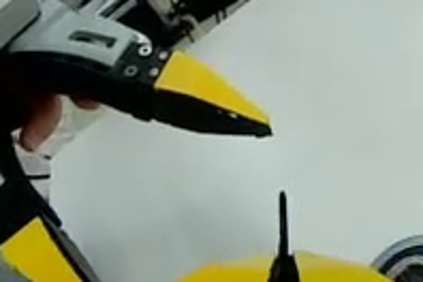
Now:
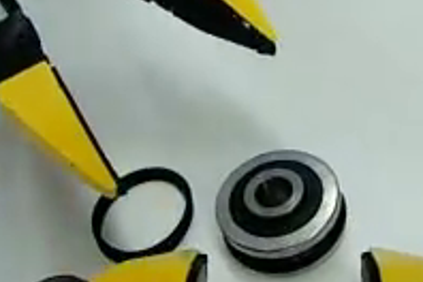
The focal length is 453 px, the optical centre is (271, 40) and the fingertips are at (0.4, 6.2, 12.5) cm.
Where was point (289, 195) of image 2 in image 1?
out of view
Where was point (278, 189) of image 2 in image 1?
[416, 276]
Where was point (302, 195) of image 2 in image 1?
out of view
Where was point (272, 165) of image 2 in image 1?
[405, 254]
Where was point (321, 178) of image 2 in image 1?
out of view
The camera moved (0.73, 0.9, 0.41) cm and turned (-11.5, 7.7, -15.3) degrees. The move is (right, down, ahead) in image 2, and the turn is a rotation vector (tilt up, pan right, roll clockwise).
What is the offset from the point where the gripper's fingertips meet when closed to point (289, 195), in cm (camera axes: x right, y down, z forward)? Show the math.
Match in image 1: out of view, so can't triangulate
Depth by eye ~ 14.1 cm
Right of the camera ~ 0.6 cm
Down from the camera ~ 5.0 cm
From the fingertips = (right, down, depth) - fingertips = (0.6, 5.0, 14.1) - (0.4, 6.2, 12.5) = (0.2, -1.2, 1.6) cm
Would the fingertips close on that exact spot? no
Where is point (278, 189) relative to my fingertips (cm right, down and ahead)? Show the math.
Match in image 1: (416, 276)
Lens distortion: too large to triangulate
Depth by eye ~ 14.3 cm
Right of the camera ~ 0.3 cm
Down from the camera ~ 4.9 cm
From the fingertips = (right, down, depth) - fingertips = (0.3, 4.9, 14.3) - (0.4, 6.2, 12.5) = (-0.1, -1.3, 1.8) cm
Would the fingertips close on that exact spot? no
